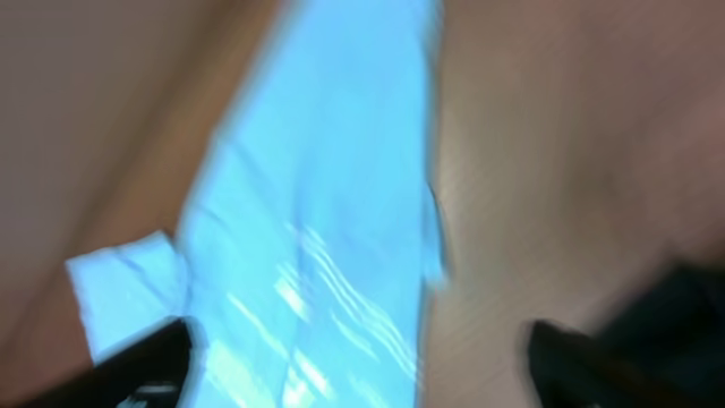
Question: Is the spot at pixel [664, 44] set back farther from the camera than the spot at pixel [102, 211]? Answer yes or no.
Answer: No.

Question: am i right that the spot at pixel [111, 277] is further from camera than the spot at pixel [535, 307]
Answer yes or no.
Answer: Yes.

Question: Give me the range from the camera to the spot at pixel [296, 64]. Measure in inches. Reply in plain English.
Answer: Close to 14.7 inches.

Question: Camera distance of the spot at pixel [450, 254], in inches? Reply in plain English.
Answer: Depth: 13.0 inches.

Question: depth from camera for the spot at pixel [203, 28]
Measure in inches. Reply in plain English.
Answer: Estimated at 15.6 inches.

